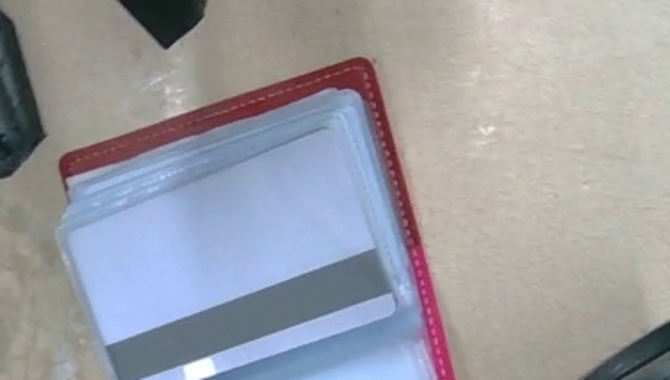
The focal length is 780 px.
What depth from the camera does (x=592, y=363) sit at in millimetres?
215

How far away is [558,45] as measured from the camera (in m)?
0.234

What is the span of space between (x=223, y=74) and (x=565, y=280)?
4.80 inches

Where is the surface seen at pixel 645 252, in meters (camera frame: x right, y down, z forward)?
(0.084, 0.018, 0.218)

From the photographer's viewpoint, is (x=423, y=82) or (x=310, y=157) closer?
(x=310, y=157)

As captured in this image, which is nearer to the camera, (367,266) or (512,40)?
(367,266)

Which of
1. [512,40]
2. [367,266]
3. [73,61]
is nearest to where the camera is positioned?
[367,266]

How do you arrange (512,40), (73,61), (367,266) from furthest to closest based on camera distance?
(73,61)
(512,40)
(367,266)

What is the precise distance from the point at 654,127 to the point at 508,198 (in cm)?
4.3

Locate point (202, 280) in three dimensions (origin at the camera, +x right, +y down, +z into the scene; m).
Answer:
(-0.038, 0.026, 0.219)

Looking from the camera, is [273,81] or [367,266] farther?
[273,81]

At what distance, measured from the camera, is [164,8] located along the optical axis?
17.9 centimetres

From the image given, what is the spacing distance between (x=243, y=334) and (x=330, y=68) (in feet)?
0.273

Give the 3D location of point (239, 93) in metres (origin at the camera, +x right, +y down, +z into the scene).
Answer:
(-0.031, -0.030, 0.249)

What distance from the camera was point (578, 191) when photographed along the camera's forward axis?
225 mm

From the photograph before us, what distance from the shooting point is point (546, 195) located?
0.226m

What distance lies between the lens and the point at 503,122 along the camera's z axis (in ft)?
0.762

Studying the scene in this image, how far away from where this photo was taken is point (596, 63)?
0.757ft

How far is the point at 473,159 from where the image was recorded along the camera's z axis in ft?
0.760

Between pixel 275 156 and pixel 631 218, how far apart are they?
9.9 cm

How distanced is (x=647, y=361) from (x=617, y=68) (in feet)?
0.281

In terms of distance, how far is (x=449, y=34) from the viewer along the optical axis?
24.0cm
